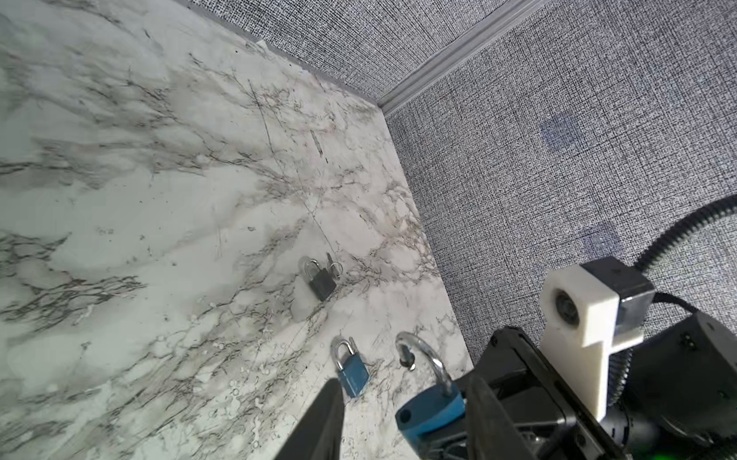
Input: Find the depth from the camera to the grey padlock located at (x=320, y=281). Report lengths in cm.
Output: 39.4 centimetres
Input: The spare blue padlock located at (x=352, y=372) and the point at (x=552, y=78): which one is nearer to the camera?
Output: the spare blue padlock located at (x=352, y=372)
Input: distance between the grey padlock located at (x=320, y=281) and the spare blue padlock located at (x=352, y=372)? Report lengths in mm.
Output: 112 millimetres
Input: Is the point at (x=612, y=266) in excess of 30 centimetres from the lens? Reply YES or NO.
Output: NO
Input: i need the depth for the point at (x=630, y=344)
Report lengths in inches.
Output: 5.9 inches
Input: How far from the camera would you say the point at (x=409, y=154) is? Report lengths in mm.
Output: 799 millimetres
